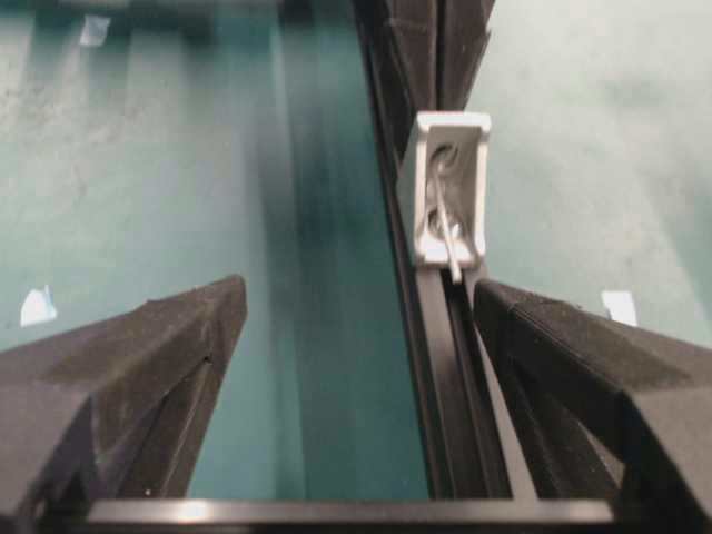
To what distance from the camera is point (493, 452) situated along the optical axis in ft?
0.519

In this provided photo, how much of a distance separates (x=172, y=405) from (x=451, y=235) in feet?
0.272

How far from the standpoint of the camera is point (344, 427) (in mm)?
195

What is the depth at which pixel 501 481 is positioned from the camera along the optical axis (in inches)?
6.05

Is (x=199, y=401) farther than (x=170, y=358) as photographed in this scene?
Yes

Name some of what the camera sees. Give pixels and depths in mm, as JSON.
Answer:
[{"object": "fitting", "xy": [451, 189], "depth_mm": 191}]

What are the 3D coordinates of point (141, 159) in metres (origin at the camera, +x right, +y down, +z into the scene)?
(-0.065, -0.038, 0.241)

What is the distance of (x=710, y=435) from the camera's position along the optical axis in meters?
0.089

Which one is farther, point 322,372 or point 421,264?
point 322,372

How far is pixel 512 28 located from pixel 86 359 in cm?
26.0

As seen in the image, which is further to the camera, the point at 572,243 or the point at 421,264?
the point at 572,243

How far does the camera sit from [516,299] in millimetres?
144

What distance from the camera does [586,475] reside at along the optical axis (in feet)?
0.416

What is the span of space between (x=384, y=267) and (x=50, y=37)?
0.511 feet

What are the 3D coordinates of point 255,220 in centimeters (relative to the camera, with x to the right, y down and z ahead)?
(-2.6, -1.7, 23.2)

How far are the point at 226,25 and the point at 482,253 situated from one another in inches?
6.39

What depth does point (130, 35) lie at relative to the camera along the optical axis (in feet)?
0.904

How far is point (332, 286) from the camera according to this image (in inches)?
8.69
